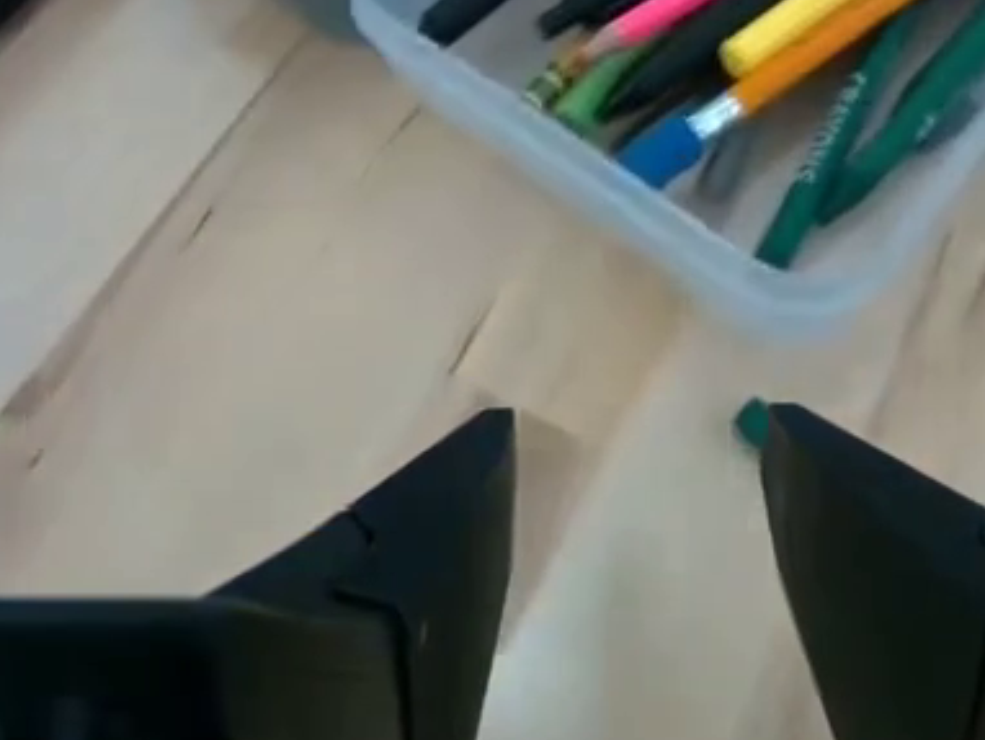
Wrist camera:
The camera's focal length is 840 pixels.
Prompt: If the camera swivels sideways, in which direction, left or right, does the green marker at pixel <862, 86> get centred before it is lost?
[A] left [B] right
Response: B

Prompt: The green pen at pixel <978, 47> never gets reached by a sideways scan starting at the image centre if the scan goes which way, right or left?
[A] left [B] right
Response: A

Prompt: If the green marker at pixel <862, 86> were pushed sideways toward the image's nearest edge, would it go left or right?
[A] right [B] left
Response: A

